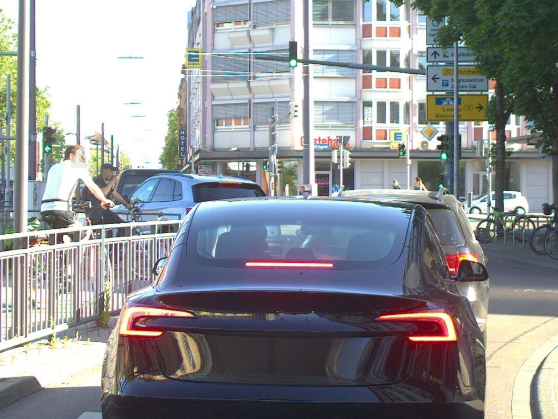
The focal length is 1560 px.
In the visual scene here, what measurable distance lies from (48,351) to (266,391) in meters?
6.05

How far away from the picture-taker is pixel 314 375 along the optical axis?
269 inches

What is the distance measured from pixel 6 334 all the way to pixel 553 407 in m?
4.04

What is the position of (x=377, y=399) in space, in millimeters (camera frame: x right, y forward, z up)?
(426, 6770, -816)

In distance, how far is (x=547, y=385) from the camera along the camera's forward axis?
12.0 meters

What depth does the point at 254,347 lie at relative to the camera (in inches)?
269

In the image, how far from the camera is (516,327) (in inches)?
651

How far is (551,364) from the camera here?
1339 cm

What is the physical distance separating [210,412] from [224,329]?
1.20ft

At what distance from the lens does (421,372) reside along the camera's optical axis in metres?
6.69

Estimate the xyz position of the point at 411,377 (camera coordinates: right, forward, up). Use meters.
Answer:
(0.57, 6.72, -0.72)

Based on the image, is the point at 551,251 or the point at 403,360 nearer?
the point at 403,360

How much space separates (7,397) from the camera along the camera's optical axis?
1019 cm

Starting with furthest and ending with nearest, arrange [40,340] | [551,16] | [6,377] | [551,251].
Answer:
[551,251], [551,16], [40,340], [6,377]

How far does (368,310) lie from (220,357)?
0.68m

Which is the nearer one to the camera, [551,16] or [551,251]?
[551,16]

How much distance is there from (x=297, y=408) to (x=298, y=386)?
0.31ft

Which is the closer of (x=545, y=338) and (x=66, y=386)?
(x=66, y=386)

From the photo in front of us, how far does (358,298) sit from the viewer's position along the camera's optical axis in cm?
688

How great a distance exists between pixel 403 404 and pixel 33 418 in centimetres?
375

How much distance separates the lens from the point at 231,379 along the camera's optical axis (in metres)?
6.88

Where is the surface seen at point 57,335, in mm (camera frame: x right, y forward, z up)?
(-1848, 12973, -1042)

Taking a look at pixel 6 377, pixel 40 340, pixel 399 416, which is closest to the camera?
pixel 399 416
